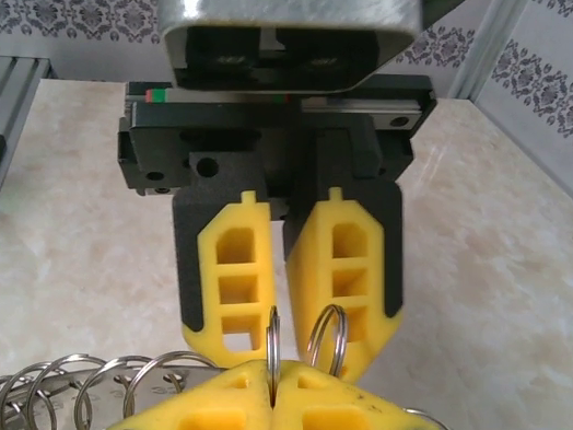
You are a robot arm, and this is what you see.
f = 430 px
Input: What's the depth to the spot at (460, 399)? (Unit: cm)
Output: 34.2
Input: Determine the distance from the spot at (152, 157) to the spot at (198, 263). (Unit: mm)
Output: 38
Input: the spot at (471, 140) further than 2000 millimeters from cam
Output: No.
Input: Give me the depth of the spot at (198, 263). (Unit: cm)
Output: 11.3
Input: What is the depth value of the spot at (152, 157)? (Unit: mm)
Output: 129
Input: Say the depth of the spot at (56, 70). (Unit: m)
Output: 0.643
